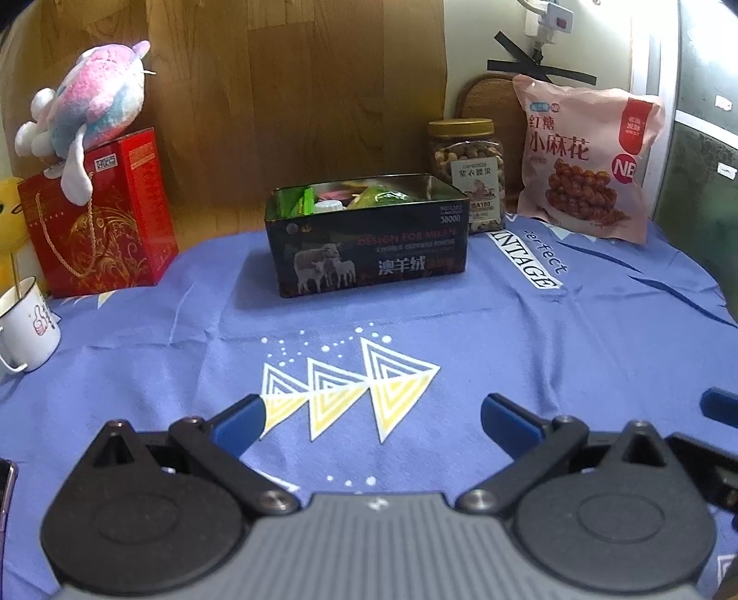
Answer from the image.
| sensor-to-point at (210, 460) distance | 7 centimetres. |
| which nearer the point at (252, 75) vs the point at (303, 578) | The point at (303, 578). |
| the point at (508, 359) depth (from camera) | 26 centimetres. |
